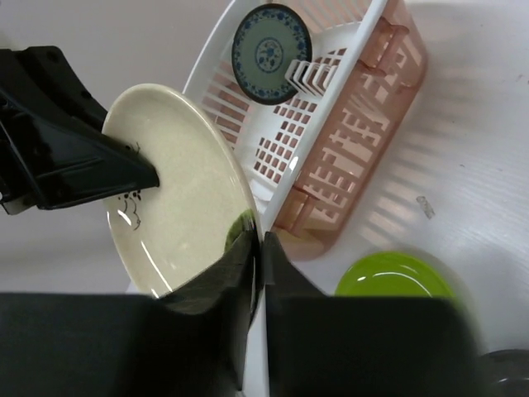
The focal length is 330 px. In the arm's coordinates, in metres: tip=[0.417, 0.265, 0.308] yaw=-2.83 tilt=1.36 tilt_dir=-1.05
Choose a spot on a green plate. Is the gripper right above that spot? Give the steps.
Green plate: at (383, 273)
Going straight down, the gripper lands at: (450, 291)
Gap right in the picture ~ -0.072 m
Gap up in the picture ~ 0.028 m
Picture right, in the arm's axes = (cos(yaw), sin(yaw)) = (cos(-2.83), sin(-2.83)) = (-0.952, -0.307)
Picture up, in the arm's axes = (-sin(yaw), cos(yaw)) = (0.307, -0.952)
Move = gap right * picture right + gap up * picture up = -0.072 * (-0.952, -0.307) + 0.028 * (0.307, -0.952) = (0.077, -0.005) m
Goal = tip + move = (0.417, 0.265) + (0.077, -0.005) = (0.494, 0.260) m
Distance to move = sqrt(0.077**2 + (-0.005)**2) = 0.077 m
Lined up (within 0.02 m)? 0.077 >= 0.02, so no
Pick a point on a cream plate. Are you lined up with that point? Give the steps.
Cream plate: at (171, 227)
Going straight down, the gripper lands at: (450, 291)
Gap right in the picture ~ -0.075 m
Gap up in the picture ~ 0.020 m
Picture right, in the arm's axes = (cos(yaw), sin(yaw)) = (cos(-2.83), sin(-2.83)) = (-0.952, -0.307)
Picture up, in the arm's axes = (-sin(yaw), cos(yaw)) = (0.307, -0.952)
Move = gap right * picture right + gap up * picture up = -0.075 * (-0.952, -0.307) + 0.020 * (0.307, -0.952) = (0.078, 0.004) m
Goal = tip + move = (0.417, 0.265) + (0.078, 0.004) = (0.495, 0.269) m
Distance to move = sqrt(0.078**2 + 0.004**2) = 0.078 m
Lined up (within 0.02 m)? 0.078 >= 0.02, so no
